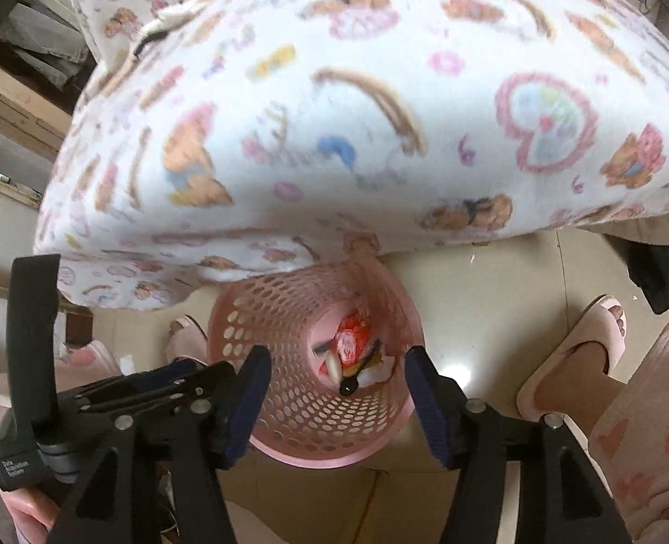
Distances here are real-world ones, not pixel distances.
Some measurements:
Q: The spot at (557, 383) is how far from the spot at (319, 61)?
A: about 45.8 cm
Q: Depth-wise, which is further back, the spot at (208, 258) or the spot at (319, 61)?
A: the spot at (208, 258)
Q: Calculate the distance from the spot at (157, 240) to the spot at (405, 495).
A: about 47.4 cm
